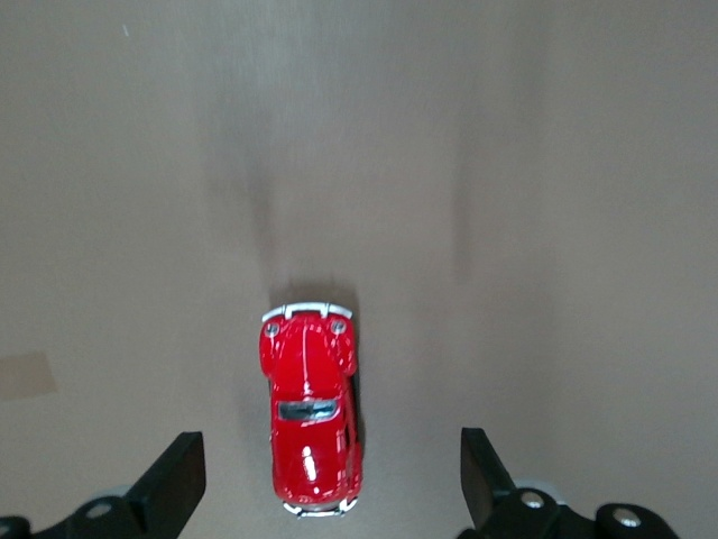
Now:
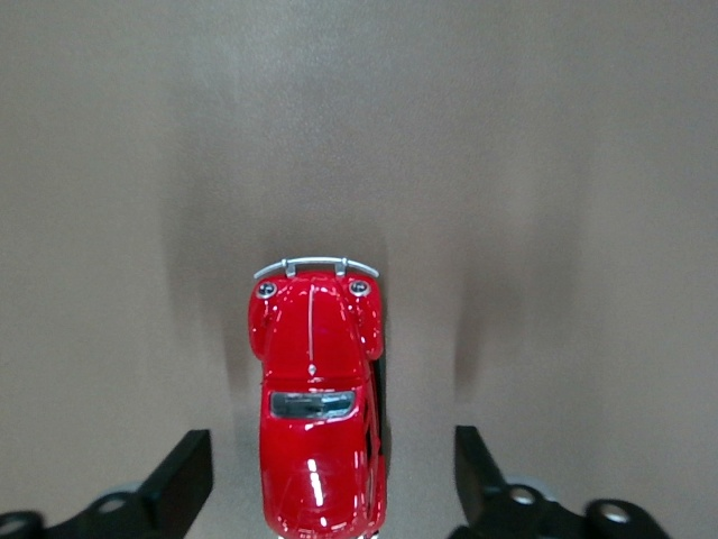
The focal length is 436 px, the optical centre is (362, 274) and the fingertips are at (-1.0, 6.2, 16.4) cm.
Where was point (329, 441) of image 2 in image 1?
[319, 435]
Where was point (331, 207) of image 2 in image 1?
[318, 265]
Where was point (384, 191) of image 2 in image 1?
[361, 250]
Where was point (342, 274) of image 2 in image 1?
[326, 316]
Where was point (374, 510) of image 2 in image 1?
[352, 481]
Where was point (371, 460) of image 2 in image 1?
[350, 446]
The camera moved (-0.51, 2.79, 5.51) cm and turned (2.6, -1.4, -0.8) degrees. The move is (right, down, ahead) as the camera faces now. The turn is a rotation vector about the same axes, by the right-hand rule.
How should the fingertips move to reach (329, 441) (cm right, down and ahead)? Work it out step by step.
Same point in image 1: (319, 435)
Lens distortion: small
With the camera's turn undone = (319, 435) rotated by (-2.6, 1.4, 0.8) degrees = (327, 457)
Parallax in y = 457 - 441 = 16 px
Pixels from centre = 457 - 274 = 183 px
Depth = (focal length · move down - pixels from centre · move ahead) / parallax = (436 · 2.79 - 183 · 5.51) / 16 = (1216.44 - 1008.33) / 16 = 208.11 / 16 = 13.0 cm
Right of the camera = (x - centre x) · depth / focal length = (329 - 362) · 13.0 / 436 = -1.0 cm
Down from the camera = (y - centre y) · depth / focal length = (441 - 274) · 13.0 / 436 = 5.0 cm
Offset = (right, down, depth) - fingertips = (-1.0, 5.0, 13.0) - (-1.0, 6.2, 16.4) = (0.0, -1.2, -3.4) cm
Is that point where the fingertips would close? maybe
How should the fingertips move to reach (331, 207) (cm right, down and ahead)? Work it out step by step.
Same point in image 1: (318, 265)
Lens distortion: small
With the camera's turn undone = (318, 265) rotated by (-2.6, 1.4, 0.8) degrees = (329, 284)
Parallax in y = 284 - 207 = 77 px
Pixels from centre = 284 - 274 = 10 px
Depth = (focal length · move down - pixels from centre · move ahead) / parallax = (436 · 2.79 - 10 · 5.51) / 77 = (1216.44 - 55.1) / 77 = 1161.34 / 77 = 15.1 cm
Right of the camera = (x - centre x) · depth / focal length = (331 - 362) · 15.1 / 436 = -1.1 cm
Down from the camera = (y - centre y) · depth / focal length = (207 - 274) · 15.1 / 436 = -2.3 cm
Offset = (right, down, depth) - fingertips = (-1.1, -2.3, 15.1) - (-1.0, 6.2, 16.4) = (-0.1, -8.5, -1.3) cm
Is that point where the fingertips would close? no
